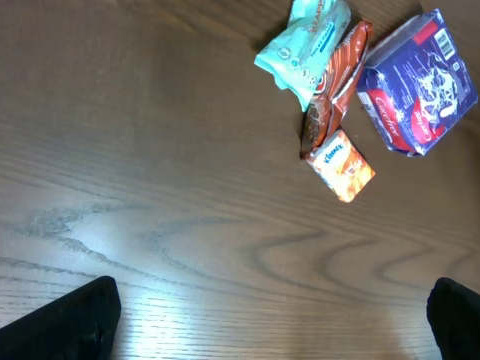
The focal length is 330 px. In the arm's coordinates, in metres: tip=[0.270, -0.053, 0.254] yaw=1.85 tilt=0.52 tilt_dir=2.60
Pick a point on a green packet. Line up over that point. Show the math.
Green packet: at (295, 55)
Spot straight below the gripper: (173, 185)
Gap right in the image ≈ 0.119 m
Gap up in the image ≈ 0.135 m
Image right, in the arm's axes = (cos(yaw), sin(yaw)) = (cos(1.85), sin(1.85)) = (-0.276, 0.961)
Image up, in the arm's axes = (-sin(yaw), cos(yaw)) = (-0.961, -0.276)
Move = gap right × image right + gap up × image up = 0.119 × (-0.276, 0.961) + 0.135 × (-0.961, -0.276) = (-0.163, 0.077) m
New position = tip + move = (0.270, -0.053) + (-0.163, 0.077) = (0.107, 0.024) m
Length of the move = √((-0.163)² + 0.077²) = 0.180 m
Lined up already (within 0.02 m)? 0.180 ≥ 0.02, so no
